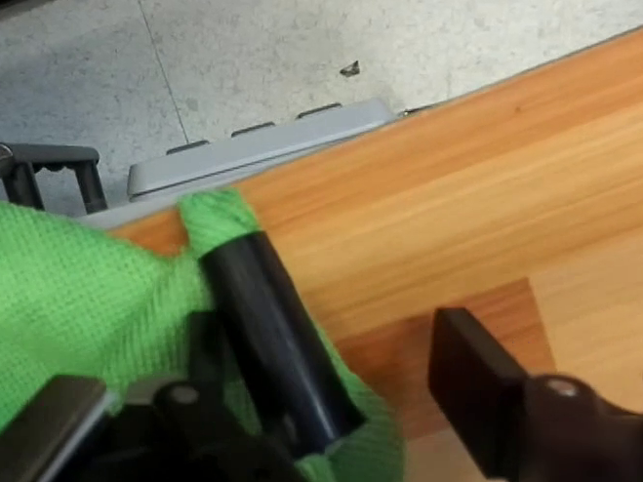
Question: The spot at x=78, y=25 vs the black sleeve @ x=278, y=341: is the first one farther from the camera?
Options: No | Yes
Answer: Yes

